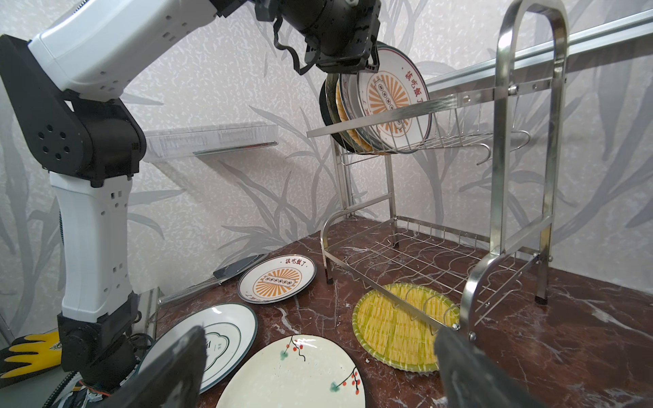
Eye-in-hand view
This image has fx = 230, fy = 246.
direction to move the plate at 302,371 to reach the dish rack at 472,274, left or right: right
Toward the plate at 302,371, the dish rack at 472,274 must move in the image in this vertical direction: down.
